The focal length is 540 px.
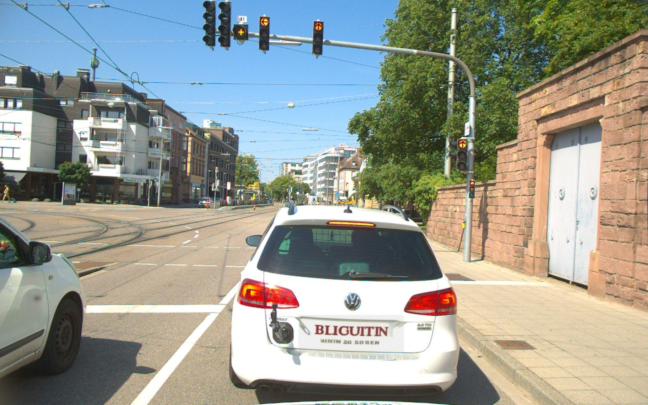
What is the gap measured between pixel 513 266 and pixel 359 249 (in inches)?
396

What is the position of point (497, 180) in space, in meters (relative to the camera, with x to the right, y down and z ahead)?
(4.42, -0.48, 14.28)

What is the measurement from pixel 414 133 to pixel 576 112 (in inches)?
641

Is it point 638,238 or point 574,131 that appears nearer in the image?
point 638,238

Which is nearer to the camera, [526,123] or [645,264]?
[645,264]

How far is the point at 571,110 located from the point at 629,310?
416cm

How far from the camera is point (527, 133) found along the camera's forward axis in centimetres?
1232

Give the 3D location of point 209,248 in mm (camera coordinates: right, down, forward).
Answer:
(-3557, 1394, 16212)

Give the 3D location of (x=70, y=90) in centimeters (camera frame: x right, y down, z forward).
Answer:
(-3328, -1333, 7009)

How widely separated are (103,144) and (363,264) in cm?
7060

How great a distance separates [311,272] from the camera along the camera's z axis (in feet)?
11.5

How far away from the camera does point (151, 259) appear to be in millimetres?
12940

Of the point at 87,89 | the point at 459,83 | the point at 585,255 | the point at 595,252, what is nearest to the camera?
the point at 595,252

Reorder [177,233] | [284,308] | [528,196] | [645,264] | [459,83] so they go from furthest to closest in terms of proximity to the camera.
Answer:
[459,83] > [177,233] > [528,196] > [645,264] > [284,308]

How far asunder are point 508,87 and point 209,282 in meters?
19.1

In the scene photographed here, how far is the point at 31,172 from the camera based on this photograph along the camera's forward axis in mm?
63725

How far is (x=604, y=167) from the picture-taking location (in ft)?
29.5

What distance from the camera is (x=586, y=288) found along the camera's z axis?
9886 millimetres

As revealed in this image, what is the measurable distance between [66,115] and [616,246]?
73041 millimetres

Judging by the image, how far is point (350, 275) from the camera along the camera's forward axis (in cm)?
362

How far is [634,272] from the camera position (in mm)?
7966

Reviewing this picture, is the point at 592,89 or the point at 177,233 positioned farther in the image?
the point at 177,233

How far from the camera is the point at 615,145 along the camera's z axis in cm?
872
